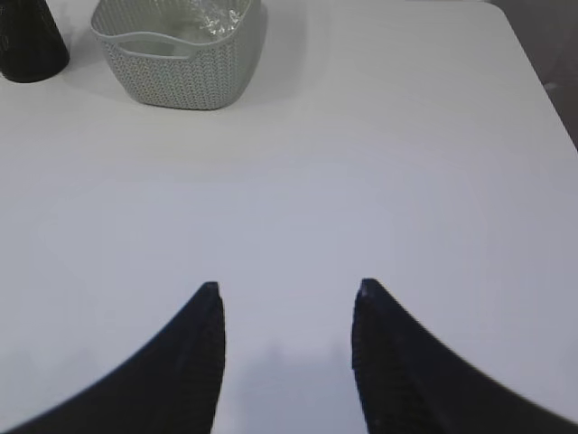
**pixel (32, 234) vs pixel (410, 133), which is further away**
pixel (410, 133)

**Ranking pixel (407, 260) and pixel (314, 92) by distance from the camera, which comes out farther?**
pixel (314, 92)

**Compare the depth of pixel (106, 138) and pixel (256, 241); which is closer to the camera?**
pixel (256, 241)

